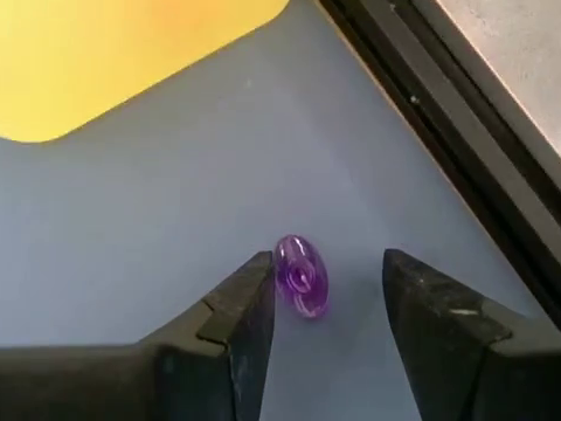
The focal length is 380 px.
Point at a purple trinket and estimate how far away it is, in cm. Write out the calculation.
Pixel: (303, 277)
Edges: (296, 235), (307, 316)
Span in the image = √((307 - 296)² + (316 - 235)²) = 82 px
Actual span ≈ 2.4 cm
Depth = focal length · actual span / span in the image = 380 · 2.4 / 82 = 11.1 cm
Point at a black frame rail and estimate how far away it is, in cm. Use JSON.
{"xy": [468, 176], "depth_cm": 11.7}
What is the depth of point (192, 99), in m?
0.126
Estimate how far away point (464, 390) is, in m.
0.065
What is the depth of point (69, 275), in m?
0.115
